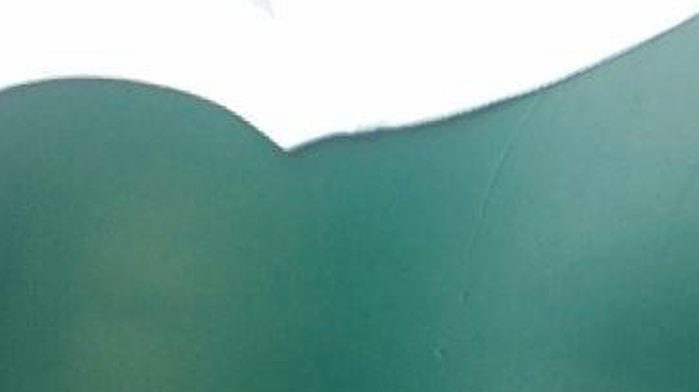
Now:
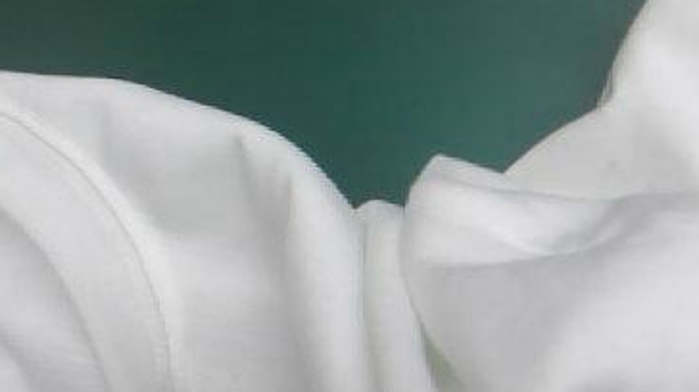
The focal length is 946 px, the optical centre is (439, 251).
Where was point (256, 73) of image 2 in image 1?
out of view
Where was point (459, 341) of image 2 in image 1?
out of view
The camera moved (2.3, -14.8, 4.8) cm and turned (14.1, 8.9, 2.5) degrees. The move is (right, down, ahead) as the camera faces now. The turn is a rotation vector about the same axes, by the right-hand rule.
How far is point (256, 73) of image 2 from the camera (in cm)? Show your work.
Same point in image 1: out of view, so can't triangulate
Depth ≈ 25.0 cm
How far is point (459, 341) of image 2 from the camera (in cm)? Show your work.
Same point in image 1: out of view, so can't triangulate
Depth ≈ 12.7 cm
